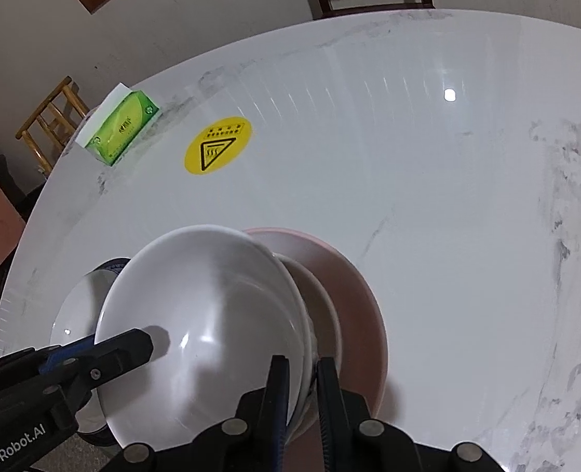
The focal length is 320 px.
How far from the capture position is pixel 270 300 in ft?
0.518

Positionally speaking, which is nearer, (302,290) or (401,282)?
(302,290)

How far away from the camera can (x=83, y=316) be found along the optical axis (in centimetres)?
30.2

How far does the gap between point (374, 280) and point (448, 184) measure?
10.9cm

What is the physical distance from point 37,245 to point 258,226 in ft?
1.743

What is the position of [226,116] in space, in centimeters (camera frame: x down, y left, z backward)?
(-16.8, 8.9, -41.6)

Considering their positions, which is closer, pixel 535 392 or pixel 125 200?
pixel 535 392

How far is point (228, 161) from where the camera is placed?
14.20 inches

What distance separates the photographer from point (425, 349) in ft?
0.637

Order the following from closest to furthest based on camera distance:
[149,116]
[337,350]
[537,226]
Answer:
[337,350]
[537,226]
[149,116]

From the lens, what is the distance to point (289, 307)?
145mm

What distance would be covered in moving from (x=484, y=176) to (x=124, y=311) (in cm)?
28.9

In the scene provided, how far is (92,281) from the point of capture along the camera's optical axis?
30.1cm

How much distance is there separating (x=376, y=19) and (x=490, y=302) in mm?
486

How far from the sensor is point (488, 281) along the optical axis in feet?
0.654

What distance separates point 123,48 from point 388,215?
1.394m

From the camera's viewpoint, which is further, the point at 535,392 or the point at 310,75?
the point at 310,75

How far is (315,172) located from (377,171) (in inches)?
2.36

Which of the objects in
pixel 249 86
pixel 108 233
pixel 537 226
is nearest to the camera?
pixel 537 226

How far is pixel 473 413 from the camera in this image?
16.0 centimetres

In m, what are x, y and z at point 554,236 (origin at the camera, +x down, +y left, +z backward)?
(-0.008, -0.211, -0.192)

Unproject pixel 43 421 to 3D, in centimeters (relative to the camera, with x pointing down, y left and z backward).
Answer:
(5.6, 8.2, -6.7)

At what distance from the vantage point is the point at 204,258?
158 mm
